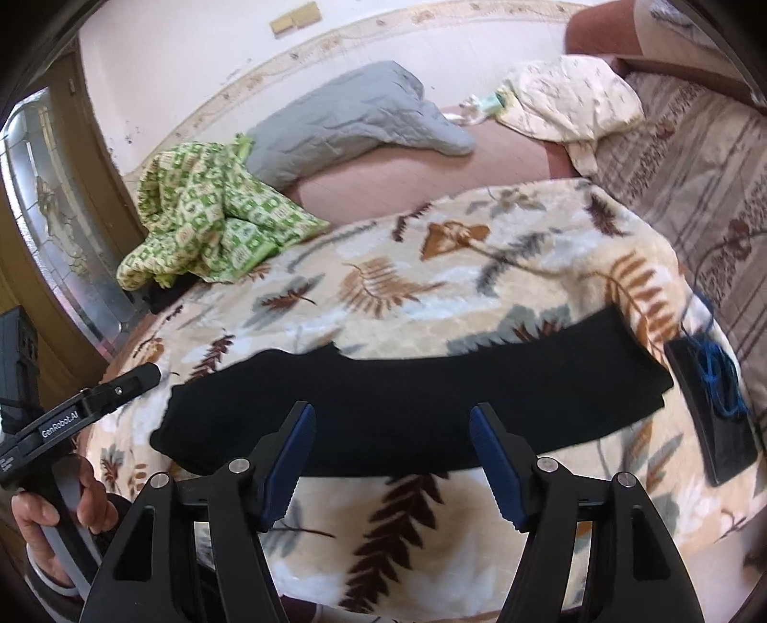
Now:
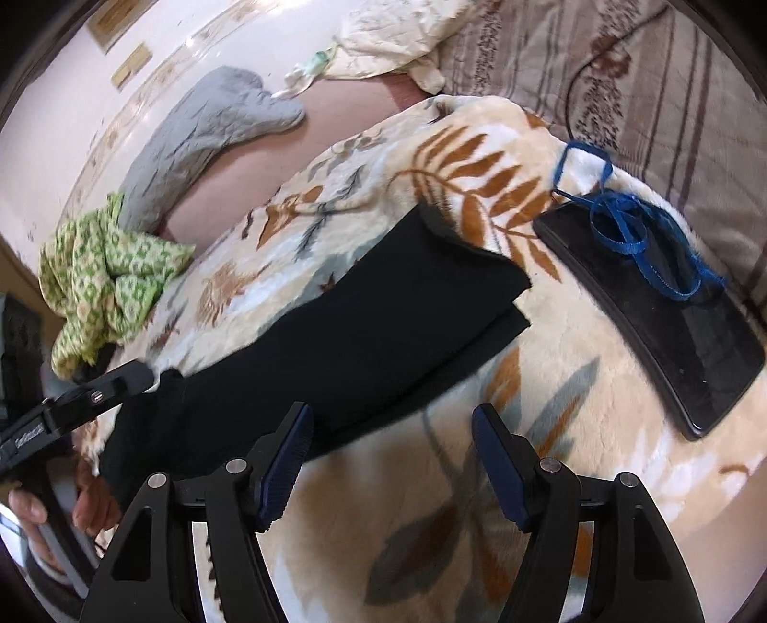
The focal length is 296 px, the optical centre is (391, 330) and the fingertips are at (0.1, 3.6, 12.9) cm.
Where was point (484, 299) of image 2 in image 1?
[647, 388]
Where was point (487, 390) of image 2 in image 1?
[634, 439]
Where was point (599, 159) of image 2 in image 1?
[708, 311]
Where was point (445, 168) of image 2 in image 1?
[632, 289]
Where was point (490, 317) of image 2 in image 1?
[648, 398]
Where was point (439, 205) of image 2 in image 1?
[623, 313]
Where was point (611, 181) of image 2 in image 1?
[711, 331]
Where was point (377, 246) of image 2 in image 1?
[577, 324]
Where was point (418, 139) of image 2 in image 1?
[613, 252]
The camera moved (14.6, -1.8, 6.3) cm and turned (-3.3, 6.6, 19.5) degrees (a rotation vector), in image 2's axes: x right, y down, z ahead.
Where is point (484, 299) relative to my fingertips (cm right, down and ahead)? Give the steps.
In image 1: (647, 388)
Lens distortion: too large to triangulate
Depth by eye ~ 12.0 cm
Right of the camera = (x - centre x) * depth / focal length = (484 - 391) * 12.0 / 296 = 3.8 cm
Down from the camera = (y - centre y) * depth / focal length = (299 - 330) * 12.0 / 296 = -1.3 cm
From the fingertips = (right, down, depth) - fingertips = (3.8, -1.3, 12.0) - (0.1, 3.6, 12.9) = (3.7, -4.9, -0.9) cm
If I closed now, would that point be between the fingertips? no
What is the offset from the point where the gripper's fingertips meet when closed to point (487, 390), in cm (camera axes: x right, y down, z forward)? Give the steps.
In image 1: (634, 439)
Lens distortion: too large to triangulate
Depth by eye ~ 12.2 cm
Right of the camera ~ 4.2 cm
Down from the camera ~ 2.6 cm
From the fingertips = (right, down, depth) - fingertips = (4.2, 2.6, 12.2) - (0.1, 3.6, 12.9) = (4.1, -1.0, -0.7) cm
If I closed now, would that point be between the fingertips? maybe
